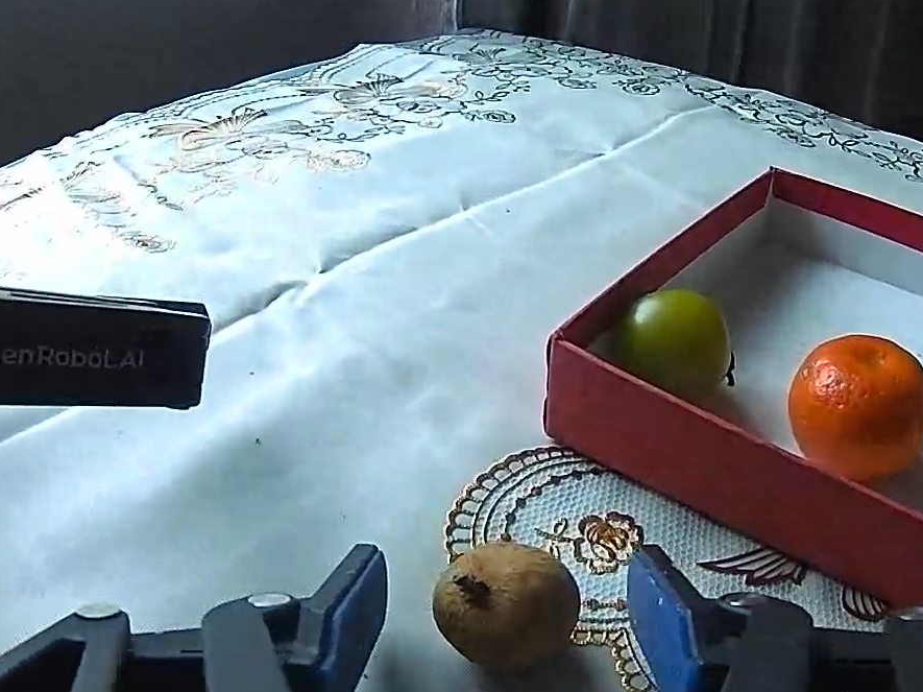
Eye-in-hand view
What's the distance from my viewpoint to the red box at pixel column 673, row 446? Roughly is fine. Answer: ~19 centimetres
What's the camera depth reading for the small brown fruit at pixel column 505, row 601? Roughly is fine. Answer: ~15 centimetres
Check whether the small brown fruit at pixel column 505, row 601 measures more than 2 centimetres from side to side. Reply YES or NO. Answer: YES
